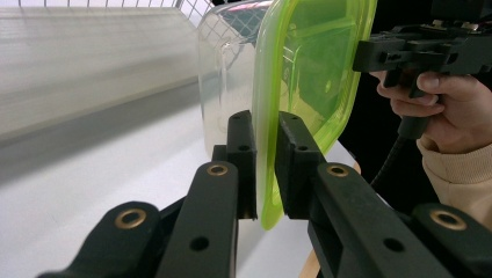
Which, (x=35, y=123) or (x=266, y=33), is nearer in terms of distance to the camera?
(x=266, y=33)

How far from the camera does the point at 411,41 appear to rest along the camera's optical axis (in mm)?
198

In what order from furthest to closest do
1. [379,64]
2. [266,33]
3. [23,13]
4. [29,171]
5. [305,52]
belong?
[23,13], [29,171], [379,64], [305,52], [266,33]

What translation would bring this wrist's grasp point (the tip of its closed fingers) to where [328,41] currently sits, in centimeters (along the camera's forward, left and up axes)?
(7.2, -5.4, 6.5)

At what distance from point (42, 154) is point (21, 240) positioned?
0.075 metres

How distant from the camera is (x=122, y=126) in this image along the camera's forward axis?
28.7cm

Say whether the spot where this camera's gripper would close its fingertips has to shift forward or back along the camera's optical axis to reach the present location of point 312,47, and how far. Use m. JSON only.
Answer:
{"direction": "forward", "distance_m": 0.066}

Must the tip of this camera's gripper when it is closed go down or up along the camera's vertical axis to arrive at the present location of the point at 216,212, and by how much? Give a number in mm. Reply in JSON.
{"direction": "down", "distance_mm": 22}

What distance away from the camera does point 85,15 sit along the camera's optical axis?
1.084 feet

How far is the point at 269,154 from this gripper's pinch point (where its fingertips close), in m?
0.013

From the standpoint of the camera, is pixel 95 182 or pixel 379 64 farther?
pixel 95 182

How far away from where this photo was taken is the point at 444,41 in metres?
0.196

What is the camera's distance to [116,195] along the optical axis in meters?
0.245

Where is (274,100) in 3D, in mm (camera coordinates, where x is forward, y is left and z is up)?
(103, -12, 16)

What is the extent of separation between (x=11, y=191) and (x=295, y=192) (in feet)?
0.786

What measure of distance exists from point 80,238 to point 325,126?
8.96 inches

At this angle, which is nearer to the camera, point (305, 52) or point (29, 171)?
point (305, 52)

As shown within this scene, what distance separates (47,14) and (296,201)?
374mm

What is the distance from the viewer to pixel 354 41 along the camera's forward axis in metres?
0.191

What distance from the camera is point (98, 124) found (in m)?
0.272

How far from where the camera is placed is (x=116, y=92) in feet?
0.966

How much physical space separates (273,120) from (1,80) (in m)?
0.276

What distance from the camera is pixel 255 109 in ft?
0.351

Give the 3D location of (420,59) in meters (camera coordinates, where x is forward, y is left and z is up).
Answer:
(0.192, -0.134, 0.061)

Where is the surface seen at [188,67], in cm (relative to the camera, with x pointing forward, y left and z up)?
(38.3, 8.7, 10.9)

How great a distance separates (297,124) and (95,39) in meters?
0.329

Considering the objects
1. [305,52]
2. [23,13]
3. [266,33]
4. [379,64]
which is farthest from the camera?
[23,13]
